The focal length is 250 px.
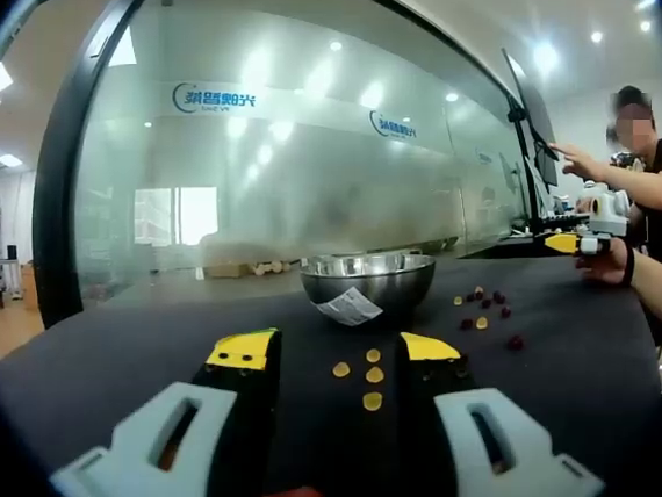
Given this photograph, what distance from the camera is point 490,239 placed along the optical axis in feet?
4.295

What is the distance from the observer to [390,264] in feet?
1.367

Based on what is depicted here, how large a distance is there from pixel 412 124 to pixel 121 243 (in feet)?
3.685

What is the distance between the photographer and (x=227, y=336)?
1.074 ft

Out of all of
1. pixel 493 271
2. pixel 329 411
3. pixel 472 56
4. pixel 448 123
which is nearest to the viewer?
pixel 329 411

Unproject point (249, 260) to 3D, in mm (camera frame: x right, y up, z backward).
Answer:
(-211, -33, -610)

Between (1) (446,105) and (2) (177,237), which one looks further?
(1) (446,105)

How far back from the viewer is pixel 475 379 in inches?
6.49

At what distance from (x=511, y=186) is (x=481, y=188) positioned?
0.713m

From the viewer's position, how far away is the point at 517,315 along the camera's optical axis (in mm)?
264

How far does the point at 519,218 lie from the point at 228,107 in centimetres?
231.0

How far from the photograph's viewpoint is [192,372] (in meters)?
0.211

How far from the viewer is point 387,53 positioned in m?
0.864

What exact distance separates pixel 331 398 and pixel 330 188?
629mm

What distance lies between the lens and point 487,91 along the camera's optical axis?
152.3 cm

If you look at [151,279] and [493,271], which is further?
[493,271]

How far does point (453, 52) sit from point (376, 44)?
1019mm

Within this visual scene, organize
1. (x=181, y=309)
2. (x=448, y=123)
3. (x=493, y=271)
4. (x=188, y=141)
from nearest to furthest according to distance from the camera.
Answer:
(x=181, y=309)
(x=188, y=141)
(x=493, y=271)
(x=448, y=123)

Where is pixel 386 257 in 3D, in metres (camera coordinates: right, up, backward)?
(0.097, -0.016, -0.427)

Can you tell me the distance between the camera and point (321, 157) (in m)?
0.706

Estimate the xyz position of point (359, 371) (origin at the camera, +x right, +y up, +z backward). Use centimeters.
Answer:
(2.8, -12.2, -22.1)

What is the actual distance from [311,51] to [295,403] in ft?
3.195

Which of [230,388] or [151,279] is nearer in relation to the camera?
[230,388]
